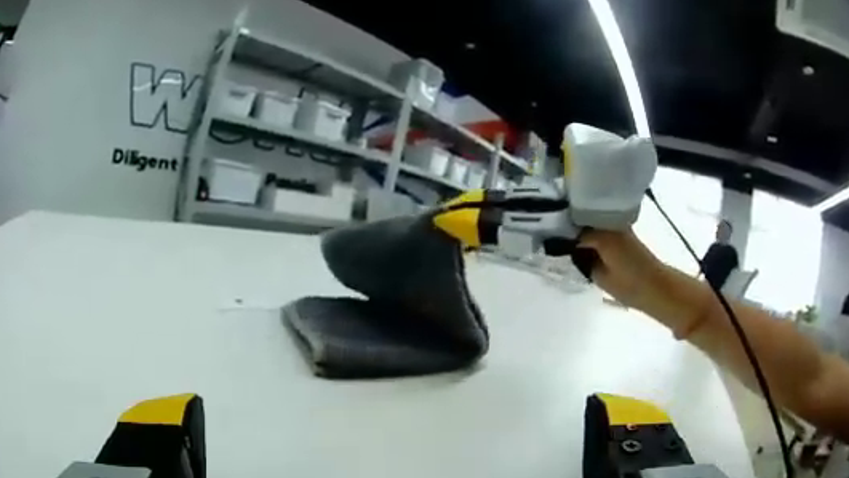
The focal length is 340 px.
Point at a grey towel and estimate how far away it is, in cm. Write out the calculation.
Location: (419, 325)
Opposite edges: (283, 316), (466, 287)
Span in the image = sqrt((466 - 283)^2 + (316 - 287)^2) = 185 px
Real span ≈ 19.9 cm
Distance = focal length * real span / span in the image = 340 * 19.9 / 185 = 36.6 cm
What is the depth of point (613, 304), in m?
0.977
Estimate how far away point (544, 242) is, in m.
0.264
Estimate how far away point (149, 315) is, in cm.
28.4
